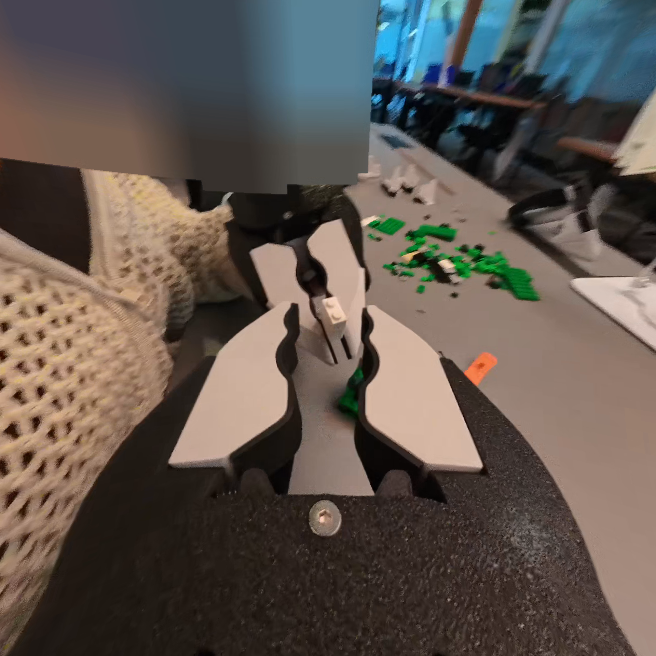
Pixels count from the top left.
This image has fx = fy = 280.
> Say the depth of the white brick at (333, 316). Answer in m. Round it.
0.14 meters.
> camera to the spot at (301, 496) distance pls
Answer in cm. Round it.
5 centimeters.
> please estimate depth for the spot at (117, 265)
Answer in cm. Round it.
19 centimeters.
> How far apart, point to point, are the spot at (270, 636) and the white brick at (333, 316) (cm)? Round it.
11 centimeters.
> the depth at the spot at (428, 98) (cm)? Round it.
309 centimeters.
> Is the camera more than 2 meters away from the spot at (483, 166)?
Yes.
